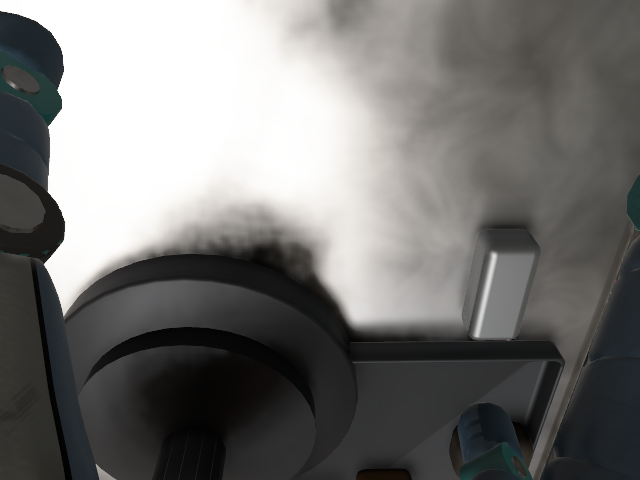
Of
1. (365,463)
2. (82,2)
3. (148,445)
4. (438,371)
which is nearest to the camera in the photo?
(82,2)

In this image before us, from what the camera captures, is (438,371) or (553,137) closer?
(553,137)

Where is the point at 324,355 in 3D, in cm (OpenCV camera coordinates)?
(0.3, 6.6, 29.6)

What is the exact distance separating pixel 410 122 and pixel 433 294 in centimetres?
10.7

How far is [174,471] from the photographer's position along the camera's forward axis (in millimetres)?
260

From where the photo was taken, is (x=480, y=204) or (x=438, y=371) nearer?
(x=480, y=204)

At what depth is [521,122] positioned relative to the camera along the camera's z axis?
0.828 ft

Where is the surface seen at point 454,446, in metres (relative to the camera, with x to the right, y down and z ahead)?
(0.092, 0.141, 0.356)

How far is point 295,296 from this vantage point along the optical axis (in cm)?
28.7

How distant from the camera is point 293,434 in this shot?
29.8 centimetres

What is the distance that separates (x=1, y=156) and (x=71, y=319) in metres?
0.24

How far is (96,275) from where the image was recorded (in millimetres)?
293

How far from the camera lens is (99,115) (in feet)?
0.81

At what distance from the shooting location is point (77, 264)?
289mm

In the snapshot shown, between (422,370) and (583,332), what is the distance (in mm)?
103

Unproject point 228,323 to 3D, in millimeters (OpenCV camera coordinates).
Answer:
(-49, 44, 277)

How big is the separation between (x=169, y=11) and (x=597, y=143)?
0.694 ft

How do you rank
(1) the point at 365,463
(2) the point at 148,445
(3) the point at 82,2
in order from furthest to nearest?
(1) the point at 365,463 → (2) the point at 148,445 → (3) the point at 82,2

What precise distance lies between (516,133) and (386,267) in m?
0.10

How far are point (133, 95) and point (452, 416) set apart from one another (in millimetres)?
284

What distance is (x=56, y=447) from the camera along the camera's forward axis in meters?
0.05

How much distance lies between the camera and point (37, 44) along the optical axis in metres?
0.09

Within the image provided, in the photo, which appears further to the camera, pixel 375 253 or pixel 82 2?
pixel 375 253
